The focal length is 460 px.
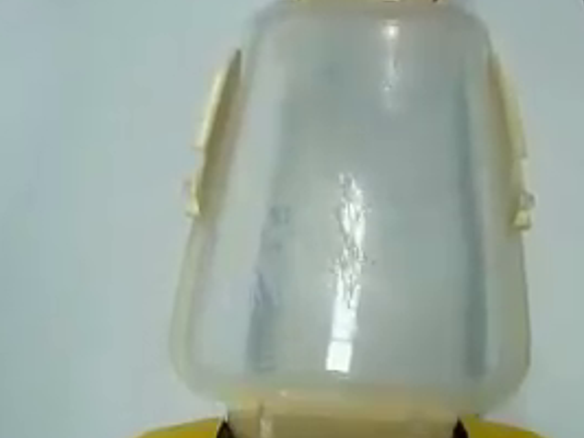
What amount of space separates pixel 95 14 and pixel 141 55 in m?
0.107

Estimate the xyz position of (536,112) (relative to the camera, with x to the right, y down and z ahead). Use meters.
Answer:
(0.150, -0.066, 0.253)

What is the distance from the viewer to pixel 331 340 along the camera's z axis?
163 millimetres

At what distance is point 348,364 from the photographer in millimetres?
158

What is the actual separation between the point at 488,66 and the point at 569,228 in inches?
3.86

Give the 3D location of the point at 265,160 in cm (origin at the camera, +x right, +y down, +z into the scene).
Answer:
(-1.1, -2.4, 19.6)

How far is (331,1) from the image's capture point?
0.687 ft

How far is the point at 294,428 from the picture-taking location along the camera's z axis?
11.2 cm

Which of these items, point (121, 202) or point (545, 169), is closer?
point (545, 169)

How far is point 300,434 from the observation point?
4.41 inches

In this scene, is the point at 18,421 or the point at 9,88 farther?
the point at 9,88

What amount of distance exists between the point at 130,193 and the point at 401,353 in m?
0.194

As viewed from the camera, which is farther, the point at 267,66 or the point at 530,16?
the point at 530,16

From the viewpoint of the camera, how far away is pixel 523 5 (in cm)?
30.1

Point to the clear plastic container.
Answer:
(348, 193)

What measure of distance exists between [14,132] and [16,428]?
0.750 ft

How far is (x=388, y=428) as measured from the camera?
0.356 feet

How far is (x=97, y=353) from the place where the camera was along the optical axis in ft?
0.762
